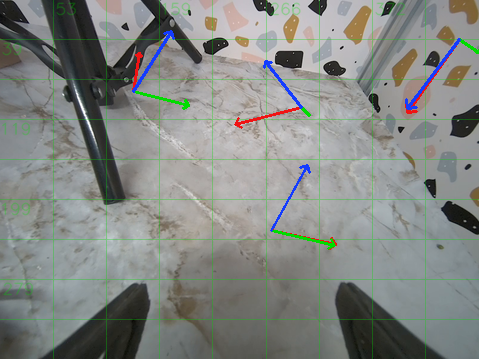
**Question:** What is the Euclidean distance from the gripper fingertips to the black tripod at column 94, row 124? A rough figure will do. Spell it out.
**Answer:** sixteen centimetres

